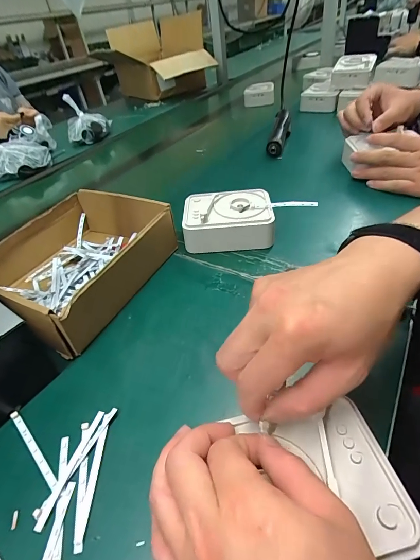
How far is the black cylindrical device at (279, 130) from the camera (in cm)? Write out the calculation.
Edge pixels: (287, 110), (272, 157)
True size ≈ 11.7 cm
Apparent size = √((287 - 272)² + (157 - 110)²) = 49 px
Focal length ≈ 320 px
Depth = focal length · true size / apparent size = 320 · 11.7 / 49 = 76.4 cm
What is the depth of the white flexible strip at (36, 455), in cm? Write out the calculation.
Edge pixels: (13, 411), (54, 487)
True size ≈ 7.2 cm
Apparent size = √((54 - 13)² + (487 - 411)²) = 86 px
Depth = focal length · true size / apparent size = 320 · 7.2 / 86 = 26.8 cm
